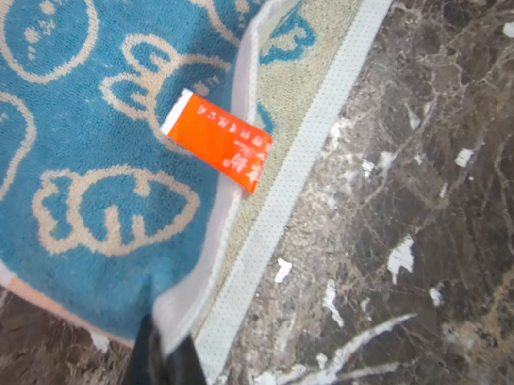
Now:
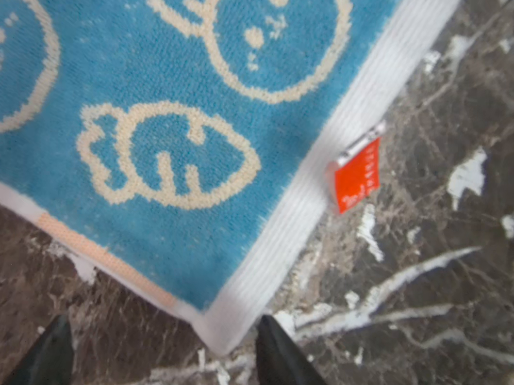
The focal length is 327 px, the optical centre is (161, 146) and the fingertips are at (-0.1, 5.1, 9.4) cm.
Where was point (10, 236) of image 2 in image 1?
[34, 309]
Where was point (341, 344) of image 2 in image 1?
out of view
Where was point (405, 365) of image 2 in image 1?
out of view
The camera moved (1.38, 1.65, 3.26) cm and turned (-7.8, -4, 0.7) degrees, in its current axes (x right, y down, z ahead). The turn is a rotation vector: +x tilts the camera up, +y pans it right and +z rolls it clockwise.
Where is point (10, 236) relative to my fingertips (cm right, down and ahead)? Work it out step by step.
Match in image 1: (34, 309)
Lens distortion: small
Corrected for the turn = (34, 309) rotated by (7.8, 4, -0.7) degrees = (67, 255)
Parallax in x = 67 - 10 = 57 px
Pixels from centre = 67 - 161 = -94 px
Depth = (focal length × move right - pixels from centre × move ahead) / parallax = (327 × 1.38 - (-94) × 3.26) / 57 = (451.26 - (-306.44)) / 57 = 757.7 / 57 = 13.3 cm
Right of the camera ≈ -6.1 cm
Down from the camera ≈ 3.4 cm
From the fingertips = (right, down, depth) - fingertips = (-6.1, 3.4, 13.3) - (-0.1, 5.1, 9.4) = (-6.0, -1.7, 3.9) cm
Between the fingers? no
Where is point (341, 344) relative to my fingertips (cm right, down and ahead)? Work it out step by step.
Match in image 1: out of view, so can't triangulate
Estimated depth ≈ 12.5 cm
Right of the camera ≈ 6.9 cm
Down from the camera ≈ 7.1 cm
From the fingertips = (right, down, depth) - fingertips = (6.9, 7.1, 12.5) - (-0.1, 5.1, 9.4) = (7.0, 2.0, 3.1) cm
Between the fingers? no
